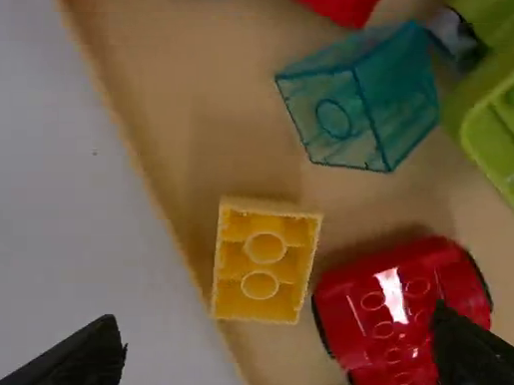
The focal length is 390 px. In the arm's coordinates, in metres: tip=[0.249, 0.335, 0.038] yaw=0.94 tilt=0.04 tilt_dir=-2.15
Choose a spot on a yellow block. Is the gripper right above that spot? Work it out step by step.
Yellow block: pixel (267, 239)
Where the gripper would land: (281, 242)
Error right in the image ≈ -0.004 m
Error up in the image ≈ -0.001 m
Image right, in the arm's axes = (cos(yaw), sin(yaw)) = (cos(0.94), sin(0.94)) = (0.590, 0.808)
Image up, in the arm's axes = (-sin(yaw), cos(yaw)) = (-0.808, 0.590)
Move = error right × image right + error up × image up = -0.004 × (0.590, 0.808) + (-0.001) × (-0.808, 0.590) = (-0.002, -0.004) m
Target = tip + move = (0.249, 0.335) + (-0.002, -0.004) = (0.247, 0.331) m
Length of the move = √((-0.002)² + (-0.004)²) = 0.004 m
Lined up (within 0.02 m)? 0.004 < 0.02, so yes
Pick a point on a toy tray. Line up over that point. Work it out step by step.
Toy tray: pixel (183, 62)
Where the gripper would land: (281, 242)
Error right in the image ≈ -0.032 m
Error up in the image ≈ 0.055 m
Image right, in the arm's axes = (cos(yaw), sin(yaw)) = (cos(0.94), sin(0.94)) = (0.590, 0.808)
Image up, in the arm's axes = (-sin(yaw), cos(yaw)) = (-0.808, 0.590)
Move = error right × image right + error up × image up = -0.032 × (0.590, 0.808) + 0.055 × (-0.808, 0.590) = (-0.063, 0.007) m
Target = tip + move = (0.249, 0.335) + (-0.063, 0.007) = (0.186, 0.342) m
Length of the move = √((-0.063)² + 0.007²) = 0.063 m
Lined up already (within 0.02 m)? 0.063 ≥ 0.02, so no
